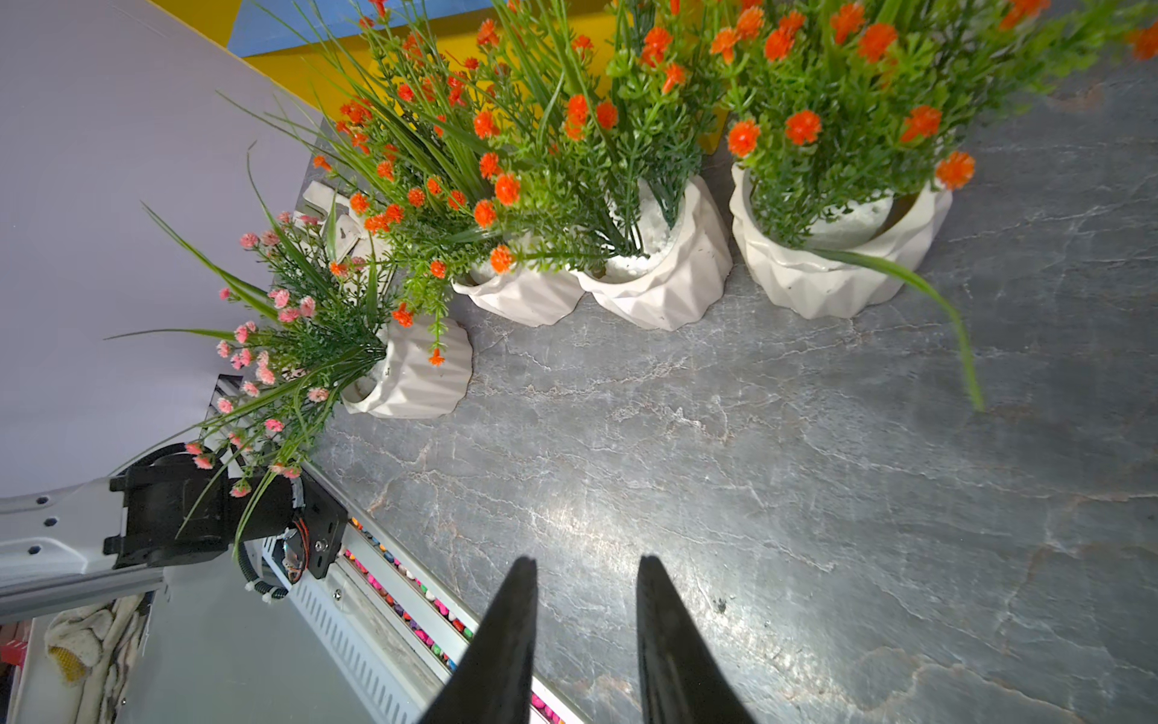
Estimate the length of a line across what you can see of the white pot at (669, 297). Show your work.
Actual size: about 7.6 cm
Opposite edges: (614, 313), (723, 226)
Apparent size = sqrt((723 - 614)^2 + (313 - 226)^2) = 139 px
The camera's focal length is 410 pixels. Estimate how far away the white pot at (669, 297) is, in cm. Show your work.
Depth = focal length * actual size / apparent size = 410 * 7.6 / 139 = 22.4 cm
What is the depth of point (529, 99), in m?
0.167
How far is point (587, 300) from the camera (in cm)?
31.8
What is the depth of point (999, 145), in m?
0.209
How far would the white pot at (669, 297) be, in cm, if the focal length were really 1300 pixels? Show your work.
Depth = focal length * actual size / apparent size = 1300 * 7.6 / 139 = 71.1 cm
